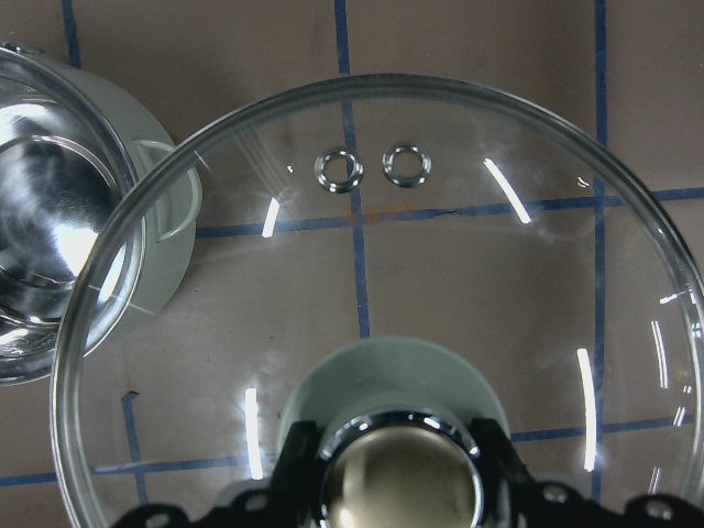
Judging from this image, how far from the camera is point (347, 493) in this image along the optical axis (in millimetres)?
127

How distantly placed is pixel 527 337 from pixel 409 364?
389 millimetres

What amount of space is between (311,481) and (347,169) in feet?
0.55

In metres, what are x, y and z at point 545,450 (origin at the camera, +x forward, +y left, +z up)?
(0.529, -0.197, -0.193)

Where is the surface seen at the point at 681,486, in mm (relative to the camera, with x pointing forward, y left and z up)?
(196, -126, -86)

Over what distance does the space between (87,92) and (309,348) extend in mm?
290

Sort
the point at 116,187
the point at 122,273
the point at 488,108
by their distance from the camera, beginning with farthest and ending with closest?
the point at 116,187, the point at 122,273, the point at 488,108

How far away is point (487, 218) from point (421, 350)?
1.160 feet

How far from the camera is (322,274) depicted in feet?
1.62

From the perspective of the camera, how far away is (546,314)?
0.51 m

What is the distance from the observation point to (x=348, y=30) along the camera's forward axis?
1.506ft

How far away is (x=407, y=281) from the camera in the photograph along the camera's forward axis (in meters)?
0.50

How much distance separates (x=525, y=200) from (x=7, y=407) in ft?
1.80

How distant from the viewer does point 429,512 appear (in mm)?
126

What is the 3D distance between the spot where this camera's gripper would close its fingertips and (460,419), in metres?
0.03

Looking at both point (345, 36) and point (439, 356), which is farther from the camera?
point (345, 36)

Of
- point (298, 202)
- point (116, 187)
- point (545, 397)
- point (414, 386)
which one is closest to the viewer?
point (414, 386)

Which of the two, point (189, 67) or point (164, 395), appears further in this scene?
point (164, 395)

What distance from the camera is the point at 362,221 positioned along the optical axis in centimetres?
48.7

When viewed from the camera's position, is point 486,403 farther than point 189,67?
No

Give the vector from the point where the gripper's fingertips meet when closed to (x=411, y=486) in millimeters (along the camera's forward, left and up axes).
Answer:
(-33, -3, 2)

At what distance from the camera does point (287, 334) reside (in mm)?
504

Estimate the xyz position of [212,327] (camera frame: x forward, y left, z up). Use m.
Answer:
(0.501, 0.139, -0.062)

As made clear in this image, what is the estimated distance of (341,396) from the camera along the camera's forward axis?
15.2cm

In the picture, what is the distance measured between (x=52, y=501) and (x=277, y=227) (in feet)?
1.23

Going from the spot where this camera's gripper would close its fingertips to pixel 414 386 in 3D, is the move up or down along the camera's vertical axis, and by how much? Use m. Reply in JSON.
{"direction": "up", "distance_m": 0.021}

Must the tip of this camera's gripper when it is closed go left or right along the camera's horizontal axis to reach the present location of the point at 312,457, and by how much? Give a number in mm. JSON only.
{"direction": "left", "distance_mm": 23}
